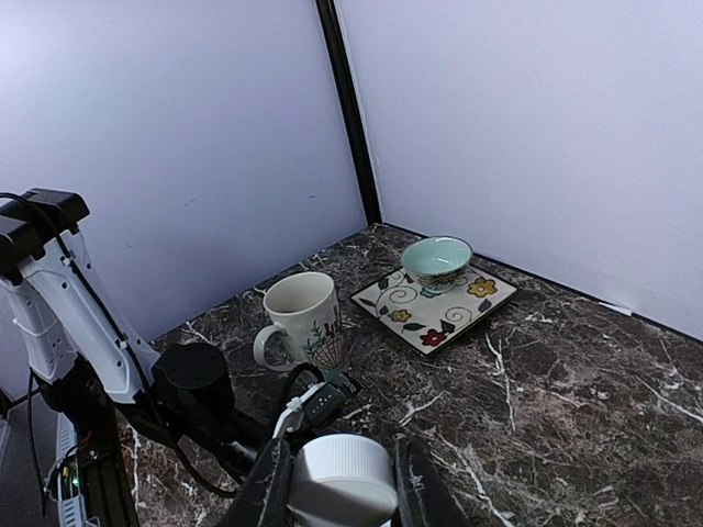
The mug located at (303, 329) — left of the gripper or not?
Yep
Compute the distance along the gripper's forward axis from the finger tips to the mug located at (303, 329). [cm] Round it.
~30 centimetres
Quick sanity check: is the white cap located at (343, 485) closer than 3 centimetres to the end effector tips?
Yep
